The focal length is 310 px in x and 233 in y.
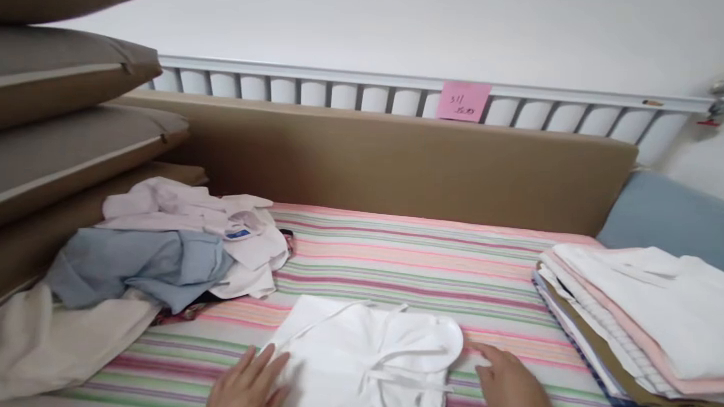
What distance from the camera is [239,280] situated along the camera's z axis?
0.582 metres

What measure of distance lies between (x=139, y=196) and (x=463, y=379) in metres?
0.720

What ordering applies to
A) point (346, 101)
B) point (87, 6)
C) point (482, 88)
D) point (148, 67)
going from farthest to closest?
point (346, 101) > point (482, 88) > point (148, 67) > point (87, 6)

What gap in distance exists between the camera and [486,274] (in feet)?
2.335

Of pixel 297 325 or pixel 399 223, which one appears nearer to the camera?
pixel 297 325

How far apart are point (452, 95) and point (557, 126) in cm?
36.7

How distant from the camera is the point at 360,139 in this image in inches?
34.94

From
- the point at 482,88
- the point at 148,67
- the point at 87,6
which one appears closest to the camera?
the point at 87,6

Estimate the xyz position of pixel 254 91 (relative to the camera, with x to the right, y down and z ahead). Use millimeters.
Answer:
(-349, -482, 985)

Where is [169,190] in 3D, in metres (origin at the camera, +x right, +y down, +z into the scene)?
(-0.428, -0.039, 0.692)

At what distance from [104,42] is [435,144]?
0.766 meters

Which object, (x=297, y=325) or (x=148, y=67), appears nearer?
(x=297, y=325)

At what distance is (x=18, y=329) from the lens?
0.427 meters

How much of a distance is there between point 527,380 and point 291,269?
452mm

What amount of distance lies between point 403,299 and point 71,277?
0.543m

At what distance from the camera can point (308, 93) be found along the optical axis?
0.978m

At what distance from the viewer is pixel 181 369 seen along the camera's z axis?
43.7 centimetres

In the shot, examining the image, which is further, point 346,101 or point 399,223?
point 346,101

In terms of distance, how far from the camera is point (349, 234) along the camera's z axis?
32.23 inches

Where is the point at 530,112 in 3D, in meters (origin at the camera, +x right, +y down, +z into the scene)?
(0.521, -0.372, 0.946)

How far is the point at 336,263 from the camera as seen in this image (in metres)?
0.703

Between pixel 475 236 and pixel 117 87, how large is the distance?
924 millimetres

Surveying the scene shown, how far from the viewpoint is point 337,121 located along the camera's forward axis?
0.871 m
